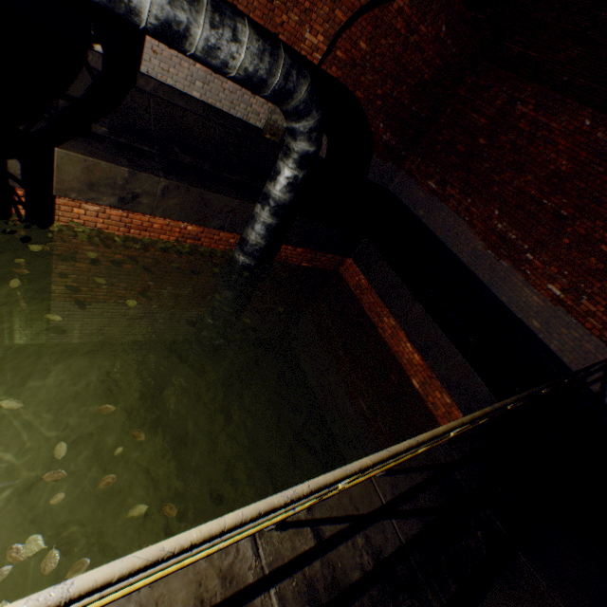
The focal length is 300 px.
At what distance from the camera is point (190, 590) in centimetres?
174

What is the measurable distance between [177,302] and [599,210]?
8.94 meters

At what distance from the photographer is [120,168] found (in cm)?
431

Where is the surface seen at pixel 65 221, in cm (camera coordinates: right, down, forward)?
(-362, -125, 462)

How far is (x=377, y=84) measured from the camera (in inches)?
284

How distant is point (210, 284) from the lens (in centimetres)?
682

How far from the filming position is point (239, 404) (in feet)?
27.5

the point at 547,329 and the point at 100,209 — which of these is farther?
the point at 547,329

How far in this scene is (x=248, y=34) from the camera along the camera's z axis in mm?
3502

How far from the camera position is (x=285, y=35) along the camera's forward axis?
5805 millimetres

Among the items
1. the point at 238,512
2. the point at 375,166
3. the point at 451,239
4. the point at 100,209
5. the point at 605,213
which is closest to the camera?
the point at 238,512

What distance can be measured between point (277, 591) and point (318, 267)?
663cm

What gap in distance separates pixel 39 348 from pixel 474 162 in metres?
11.0

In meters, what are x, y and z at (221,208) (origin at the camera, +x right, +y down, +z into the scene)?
(-1.47, -1.70, 5.43)

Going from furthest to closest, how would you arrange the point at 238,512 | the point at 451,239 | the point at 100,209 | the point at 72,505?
the point at 451,239 → the point at 72,505 → the point at 100,209 → the point at 238,512

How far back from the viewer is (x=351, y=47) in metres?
6.41

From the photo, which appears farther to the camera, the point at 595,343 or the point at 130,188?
the point at 595,343

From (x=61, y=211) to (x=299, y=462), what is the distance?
7.29m

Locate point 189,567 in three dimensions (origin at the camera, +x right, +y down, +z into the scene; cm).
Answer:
(-68, 157, 181)

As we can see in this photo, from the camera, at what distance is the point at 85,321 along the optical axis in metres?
6.22

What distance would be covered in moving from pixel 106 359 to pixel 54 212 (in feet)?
11.9

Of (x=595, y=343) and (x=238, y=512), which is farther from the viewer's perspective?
(x=595, y=343)

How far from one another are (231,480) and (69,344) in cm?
460
